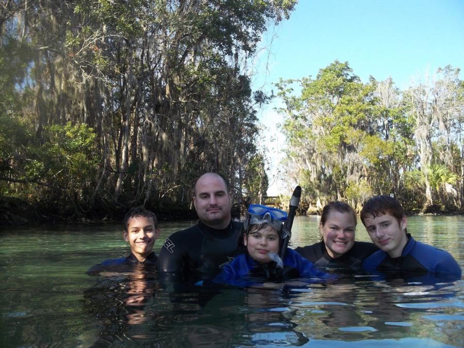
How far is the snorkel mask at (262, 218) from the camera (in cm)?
406.2
